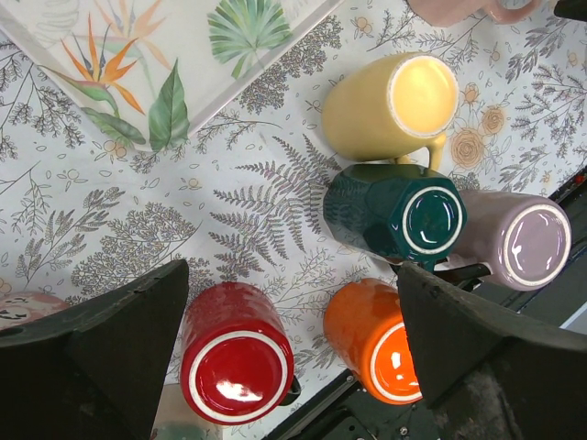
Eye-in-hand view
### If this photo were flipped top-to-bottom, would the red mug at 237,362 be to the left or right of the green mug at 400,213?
left

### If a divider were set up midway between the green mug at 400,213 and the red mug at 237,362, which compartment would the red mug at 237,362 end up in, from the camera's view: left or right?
left

